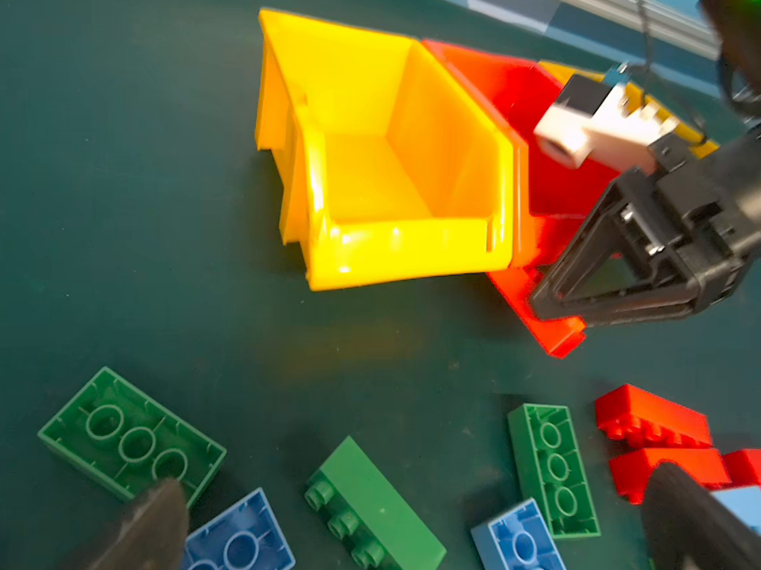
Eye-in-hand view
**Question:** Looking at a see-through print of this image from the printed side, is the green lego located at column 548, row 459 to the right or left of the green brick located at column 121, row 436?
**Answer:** right

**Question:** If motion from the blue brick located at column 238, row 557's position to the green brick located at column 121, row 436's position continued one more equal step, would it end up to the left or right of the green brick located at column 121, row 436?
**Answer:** left

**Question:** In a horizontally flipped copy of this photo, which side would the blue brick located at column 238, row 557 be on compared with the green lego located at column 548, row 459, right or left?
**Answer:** right

